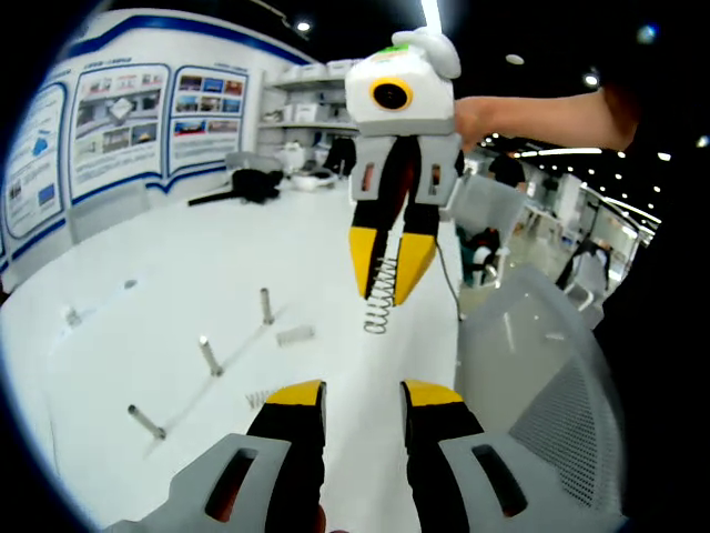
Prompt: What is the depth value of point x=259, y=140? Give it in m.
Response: Around 2.408m

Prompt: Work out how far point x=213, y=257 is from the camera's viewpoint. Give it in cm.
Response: Around 45.6cm

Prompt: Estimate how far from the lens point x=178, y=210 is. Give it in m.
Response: Around 0.706m

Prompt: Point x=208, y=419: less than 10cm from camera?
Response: No

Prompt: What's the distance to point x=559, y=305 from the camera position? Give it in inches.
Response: Around 8.3in

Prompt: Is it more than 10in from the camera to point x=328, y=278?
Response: Yes

